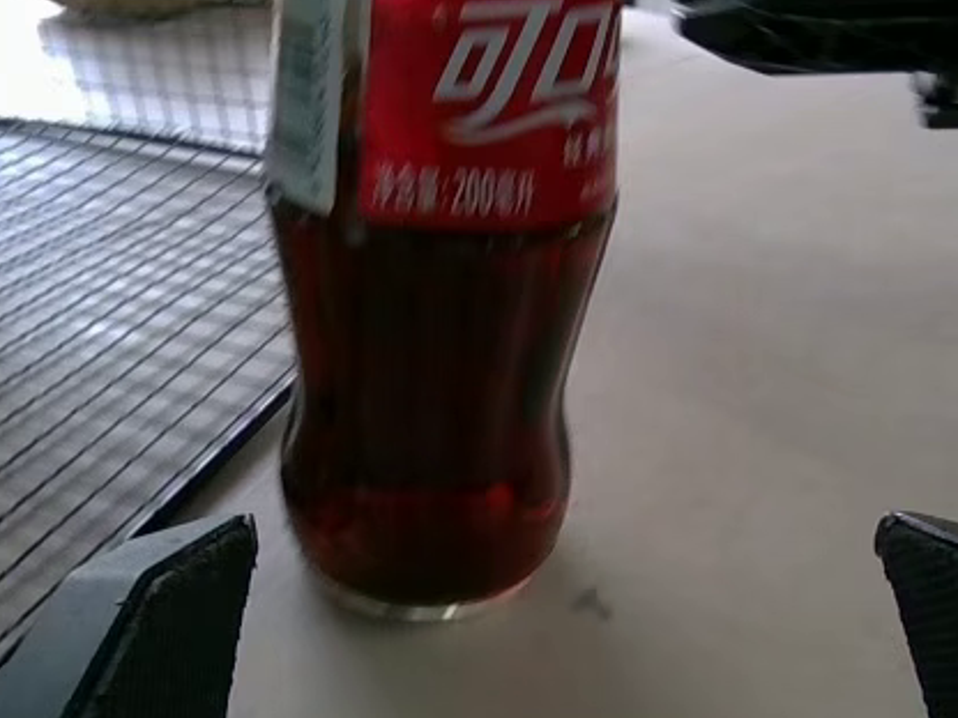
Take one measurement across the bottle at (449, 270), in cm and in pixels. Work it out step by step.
Real size ~ 5.0 cm
Endpoints: (285, 265), (596, 275)
Size in pixels = sqrt((596 - 285)**2 + (275 - 265)**2) = 311 px
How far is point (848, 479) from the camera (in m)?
0.21
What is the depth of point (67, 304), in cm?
25.0
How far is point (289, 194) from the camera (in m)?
0.14
